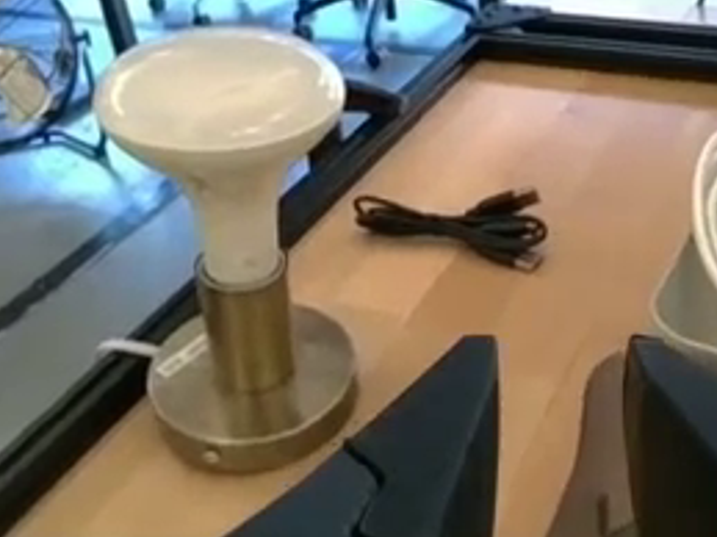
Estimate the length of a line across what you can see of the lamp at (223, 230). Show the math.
Real span ≈ 19.1 cm
Edge pixels: (216, 28), (233, 470)
Span in pixels = √((233 - 216)² + (470 - 28)²) = 442 px
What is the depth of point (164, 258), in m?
2.12
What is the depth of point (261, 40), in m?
0.37
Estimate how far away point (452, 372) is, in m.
0.09
